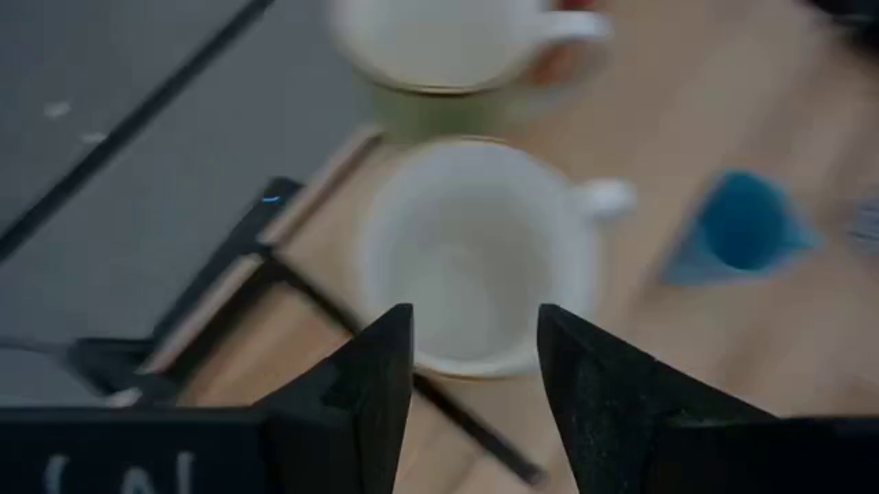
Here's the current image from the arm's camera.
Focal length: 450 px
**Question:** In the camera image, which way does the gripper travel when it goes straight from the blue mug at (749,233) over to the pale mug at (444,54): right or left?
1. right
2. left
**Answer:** 2

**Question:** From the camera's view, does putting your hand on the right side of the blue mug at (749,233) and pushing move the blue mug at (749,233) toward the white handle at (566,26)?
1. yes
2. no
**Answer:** 1

